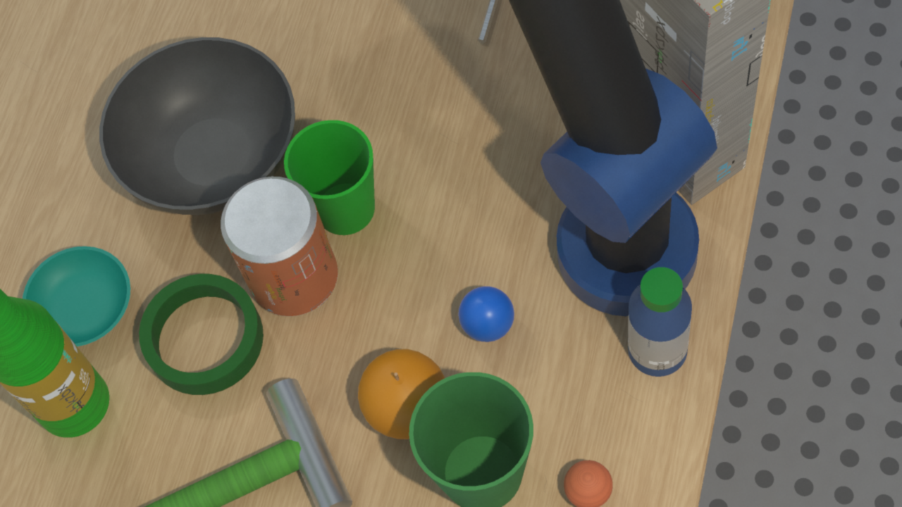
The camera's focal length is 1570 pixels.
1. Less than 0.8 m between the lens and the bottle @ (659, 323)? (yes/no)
no
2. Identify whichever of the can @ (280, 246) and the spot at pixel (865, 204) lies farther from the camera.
the spot at pixel (865, 204)
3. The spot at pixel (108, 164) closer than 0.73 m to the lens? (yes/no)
no
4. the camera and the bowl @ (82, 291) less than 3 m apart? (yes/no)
yes
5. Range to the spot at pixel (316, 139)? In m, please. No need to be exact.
about 1.3 m
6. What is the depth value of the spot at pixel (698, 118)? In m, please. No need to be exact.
about 1.1 m
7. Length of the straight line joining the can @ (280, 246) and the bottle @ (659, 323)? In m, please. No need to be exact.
about 0.3 m
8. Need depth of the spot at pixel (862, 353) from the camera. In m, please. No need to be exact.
about 2.2 m
